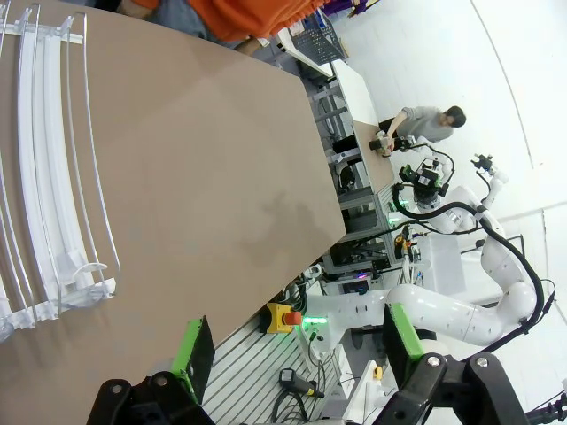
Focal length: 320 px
What's the distance from my viewpoint to the spot at (254, 359) (metres)? Reply in plain English.

Roughly 0.78 m.

Judge whether the spot at (542, 127) lies more than 1.5 m away from the camera.

Yes

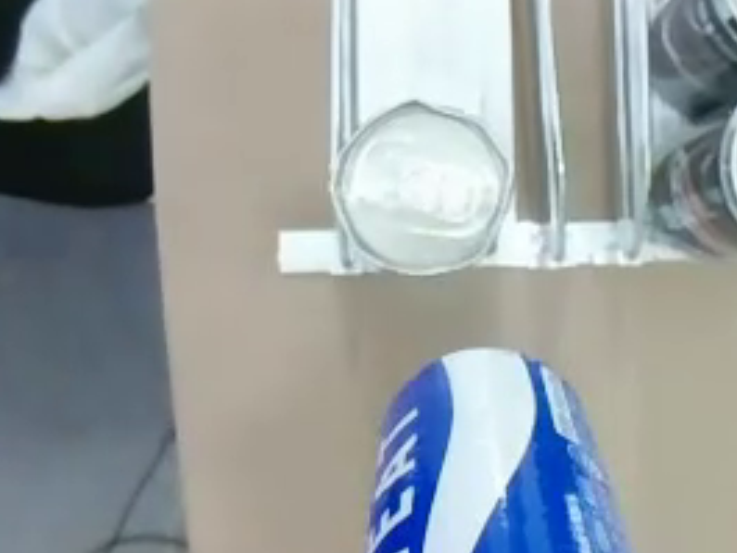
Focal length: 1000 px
What's the distance from my viewpoint to the blue can at (479, 515) (metres)? Reply in plain English.

Roughly 0.14 m.

Judge whether the spot at (552, 354) lies more than 0.7 m away from the camera.

No

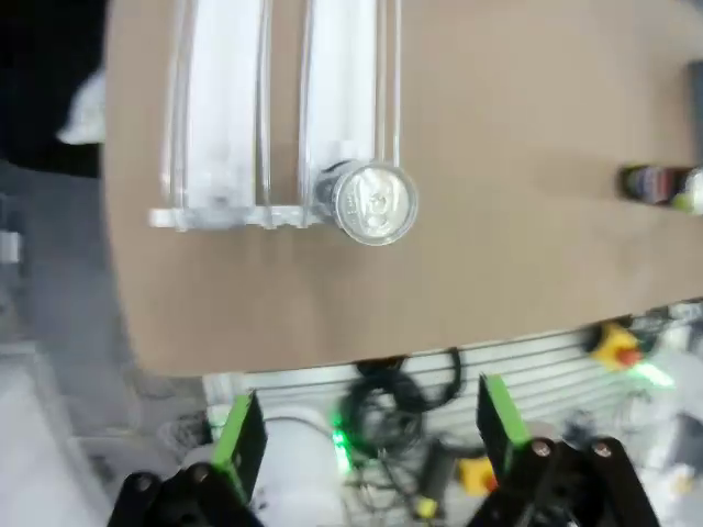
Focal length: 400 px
What's the distance from my viewpoint to the dark can at (375, 202) (metres)? Reply in plain English.

Roughly 0.25 m.

Judge whether the white dispenser at (220, 111) lies more than 0.4 m away from the camera.

No

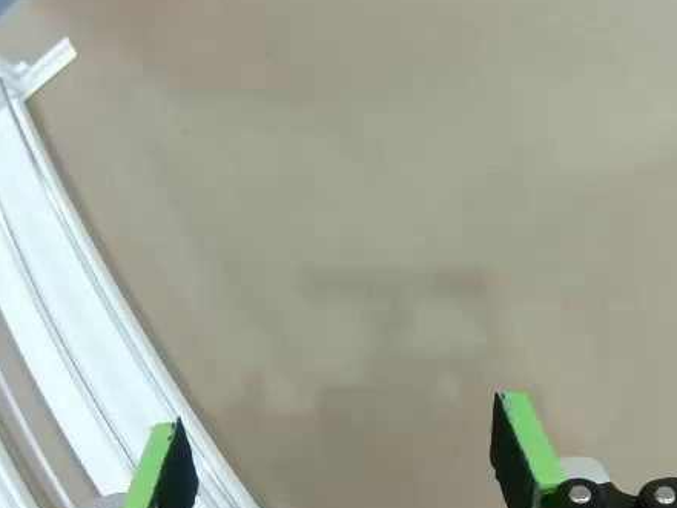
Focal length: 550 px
What's the distance from my viewpoint to the rack at (25, 275) (metres)? Reply in plain English.

Roughly 0.26 m.

Judge whether the spot at (317, 118) lies more than 0.5 m away from the camera.

No

